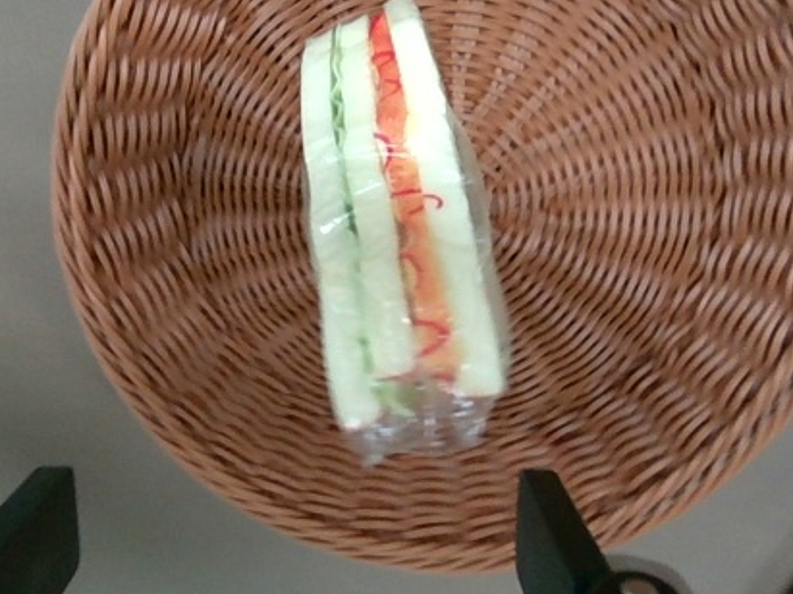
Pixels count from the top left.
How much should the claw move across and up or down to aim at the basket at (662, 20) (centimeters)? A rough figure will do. Translate 13 centimeters right and 11 centimeters up.
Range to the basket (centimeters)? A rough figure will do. Somewhere near 28 centimeters.
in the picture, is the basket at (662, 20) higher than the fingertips Yes.
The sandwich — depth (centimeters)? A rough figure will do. About 22 centimeters from the camera.
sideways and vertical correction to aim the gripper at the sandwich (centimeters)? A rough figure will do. 2 centimeters right and 4 centimeters up.
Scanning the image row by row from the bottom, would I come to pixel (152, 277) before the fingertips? No.
